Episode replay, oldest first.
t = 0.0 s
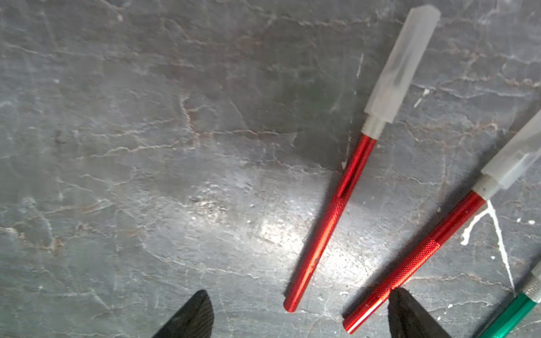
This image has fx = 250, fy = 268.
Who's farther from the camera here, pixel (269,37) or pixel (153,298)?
Pixel (153,298)
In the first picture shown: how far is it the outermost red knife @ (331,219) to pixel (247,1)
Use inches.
3.6 in
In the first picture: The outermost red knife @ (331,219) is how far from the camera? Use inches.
4.5 in
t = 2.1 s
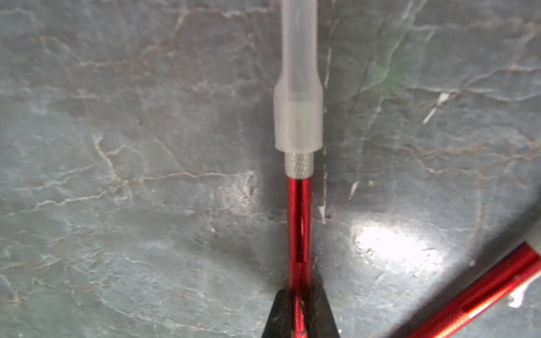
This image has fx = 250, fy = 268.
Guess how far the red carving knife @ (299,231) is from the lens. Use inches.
3.1 in
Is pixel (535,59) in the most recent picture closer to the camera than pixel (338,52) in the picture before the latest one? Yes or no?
Yes
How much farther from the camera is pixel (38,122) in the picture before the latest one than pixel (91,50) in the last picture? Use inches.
1.7 in
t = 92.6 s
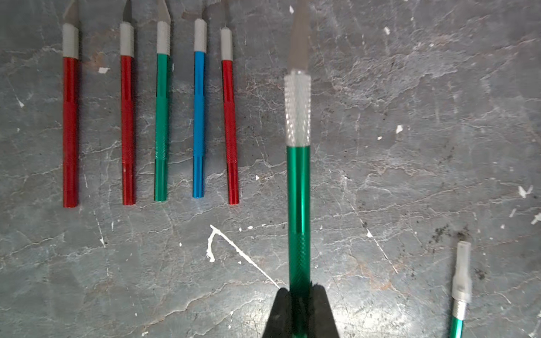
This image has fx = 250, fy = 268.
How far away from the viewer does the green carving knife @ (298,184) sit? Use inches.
3.1 in
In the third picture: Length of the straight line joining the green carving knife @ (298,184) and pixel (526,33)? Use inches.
9.2 in
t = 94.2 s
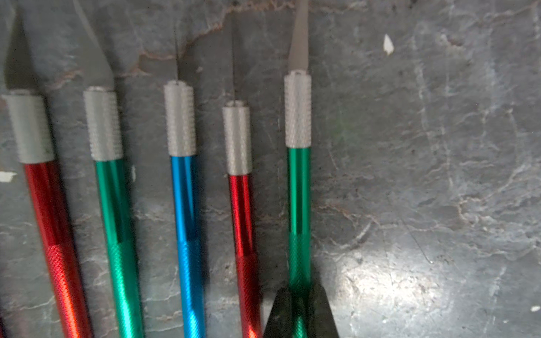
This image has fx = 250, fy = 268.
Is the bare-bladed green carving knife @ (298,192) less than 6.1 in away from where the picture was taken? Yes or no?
Yes
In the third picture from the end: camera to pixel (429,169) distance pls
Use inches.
2.6 in
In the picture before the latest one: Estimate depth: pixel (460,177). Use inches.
6.9 in
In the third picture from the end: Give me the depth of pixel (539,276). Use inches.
2.8 in
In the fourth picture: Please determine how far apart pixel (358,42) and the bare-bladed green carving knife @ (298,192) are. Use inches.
1.8 in
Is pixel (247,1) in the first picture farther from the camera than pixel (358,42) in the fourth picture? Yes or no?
Yes
